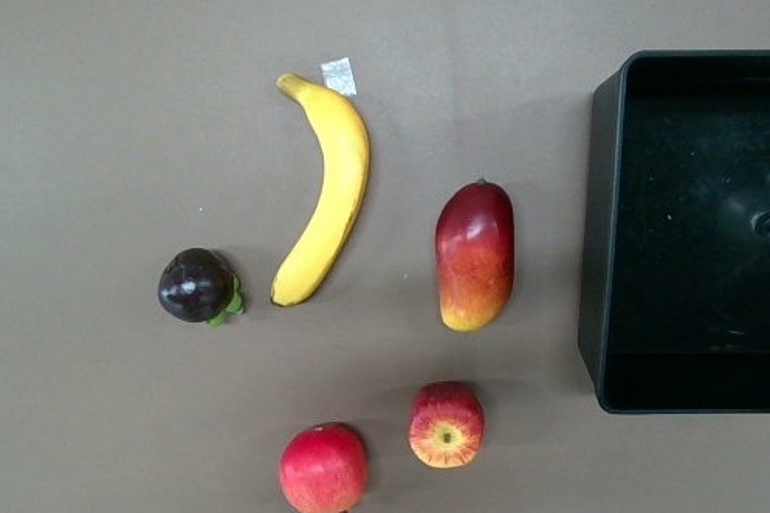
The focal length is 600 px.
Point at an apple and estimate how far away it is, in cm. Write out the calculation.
Pixel: (448, 413)
Edges: (446, 382), (446, 467)
Size in pixels = 467 - 382 = 85 px
Actual size ≈ 7.2 cm
Distance = focal length × actual size / size in pixels = 600 × 7.2 / 85 = 50.8 cm
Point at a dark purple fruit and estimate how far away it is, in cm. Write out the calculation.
Pixel: (197, 289)
Edges: (160, 283), (237, 287)
Size in pixels = √((237 - 160)² + (287 - 283)²) = 77 px
Actual size ≈ 6.2 cm
Distance = focal length × actual size / size in pixels = 600 × 6.2 / 77 = 48.3 cm
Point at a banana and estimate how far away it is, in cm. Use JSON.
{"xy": [338, 126], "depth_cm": 46.8}
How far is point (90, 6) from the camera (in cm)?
48.7
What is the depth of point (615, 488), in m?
0.562
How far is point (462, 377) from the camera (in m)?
0.546
